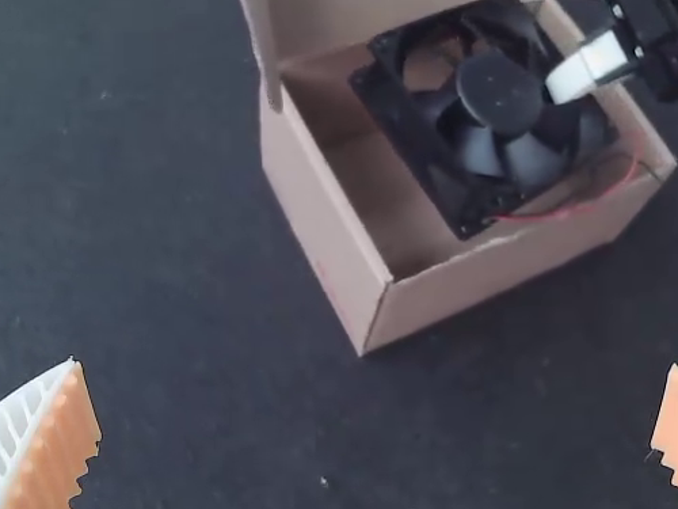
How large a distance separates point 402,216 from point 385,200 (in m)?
0.013

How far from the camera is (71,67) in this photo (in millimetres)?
451

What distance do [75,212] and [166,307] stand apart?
8.2 centimetres

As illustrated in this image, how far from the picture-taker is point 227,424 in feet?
1.191

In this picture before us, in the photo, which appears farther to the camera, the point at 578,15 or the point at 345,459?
the point at 578,15

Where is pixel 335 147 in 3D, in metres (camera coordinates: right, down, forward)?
(-0.002, -0.063, 0.437)

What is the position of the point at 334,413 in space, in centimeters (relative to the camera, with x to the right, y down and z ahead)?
(-0.3, 8.0, 37.1)

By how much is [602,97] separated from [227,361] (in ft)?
0.803

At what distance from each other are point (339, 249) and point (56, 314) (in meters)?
0.163

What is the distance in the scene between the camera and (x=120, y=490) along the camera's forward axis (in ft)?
1.120

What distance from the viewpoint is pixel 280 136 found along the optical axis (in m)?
0.361

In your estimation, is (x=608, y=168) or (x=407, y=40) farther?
(x=608, y=168)

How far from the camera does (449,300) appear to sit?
1.208 ft

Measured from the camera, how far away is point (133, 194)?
0.414 m

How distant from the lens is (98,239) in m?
0.400

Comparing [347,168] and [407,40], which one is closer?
[407,40]

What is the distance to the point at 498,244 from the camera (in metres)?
0.321
